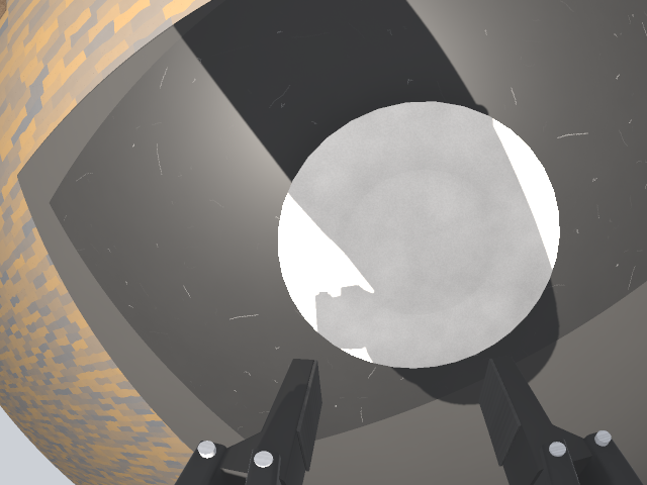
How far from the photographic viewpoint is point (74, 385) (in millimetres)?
1379

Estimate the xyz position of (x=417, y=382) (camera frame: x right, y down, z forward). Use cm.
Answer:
(6.2, 9.7, 20.7)

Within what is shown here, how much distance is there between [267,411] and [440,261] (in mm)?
180

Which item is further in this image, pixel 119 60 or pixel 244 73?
pixel 119 60

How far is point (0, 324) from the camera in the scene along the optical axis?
1.38 meters

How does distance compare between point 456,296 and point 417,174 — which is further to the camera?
point 456,296

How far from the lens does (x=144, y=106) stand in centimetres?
16.4

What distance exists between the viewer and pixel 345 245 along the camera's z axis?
6.80 inches

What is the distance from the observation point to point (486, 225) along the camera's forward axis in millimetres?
157

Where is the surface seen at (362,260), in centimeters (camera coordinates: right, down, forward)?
(2.1, 0.9, 17.5)

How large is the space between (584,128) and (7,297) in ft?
7.37

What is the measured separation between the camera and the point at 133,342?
236 millimetres

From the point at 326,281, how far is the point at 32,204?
25.8 centimetres

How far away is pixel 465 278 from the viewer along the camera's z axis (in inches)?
6.69

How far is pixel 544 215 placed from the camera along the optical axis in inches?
5.56

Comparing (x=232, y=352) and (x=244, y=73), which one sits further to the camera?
(x=232, y=352)

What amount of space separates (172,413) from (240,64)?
0.972 ft
